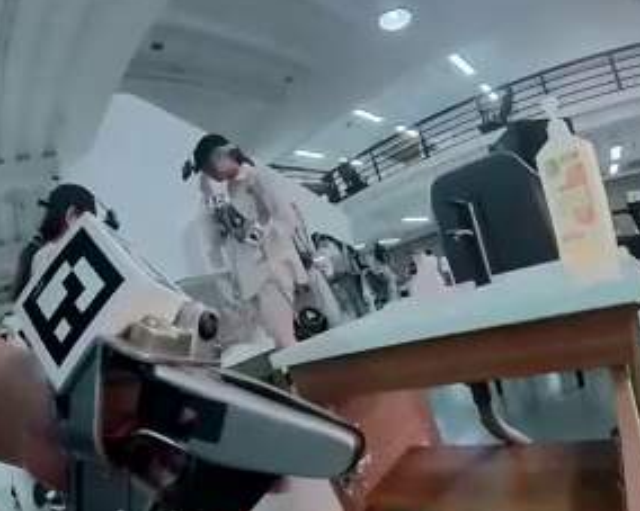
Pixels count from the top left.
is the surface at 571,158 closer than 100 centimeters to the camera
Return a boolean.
true

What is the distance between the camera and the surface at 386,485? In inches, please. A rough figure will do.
The surface at 386,485 sits 25 inches from the camera.

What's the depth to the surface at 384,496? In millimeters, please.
Along the camera's viewing axis, the surface at 384,496 is 592 millimeters out.

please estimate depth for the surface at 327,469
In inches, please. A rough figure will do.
Measured from the camera, the surface at 327,469 is 6 inches away.

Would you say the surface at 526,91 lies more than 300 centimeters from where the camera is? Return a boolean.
true

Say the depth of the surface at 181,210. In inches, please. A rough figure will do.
In camera coordinates, the surface at 181,210 has a depth of 165 inches.

